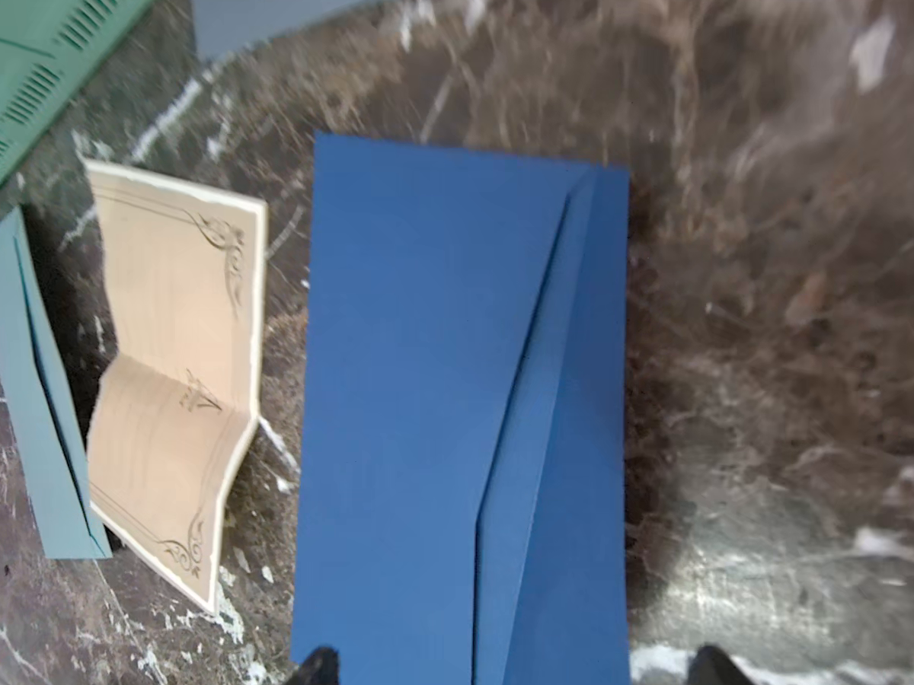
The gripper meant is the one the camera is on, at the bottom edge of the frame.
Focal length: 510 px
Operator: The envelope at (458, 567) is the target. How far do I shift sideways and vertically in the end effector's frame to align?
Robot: 1.9 centimeters left, 4.0 centimeters down
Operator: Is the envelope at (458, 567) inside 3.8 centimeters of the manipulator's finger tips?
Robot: No
